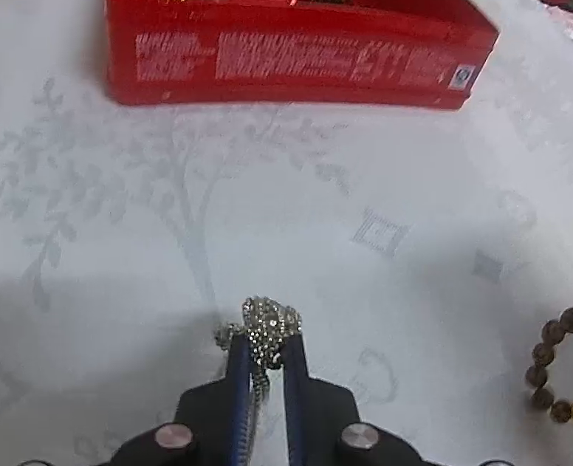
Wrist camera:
the open red tin box at 284,40 depth value: 0.234 m
the surface at 374,184 camera distance: 0.245 m
distance from camera to the surface at 455,393: 0.182 m
the surface at 148,95 / the open red tin box at 284,40 distance: 0.083 m
distance camera to the surface at 441,220: 0.239 m
the surface at 270,291 observed depth: 0.194 m
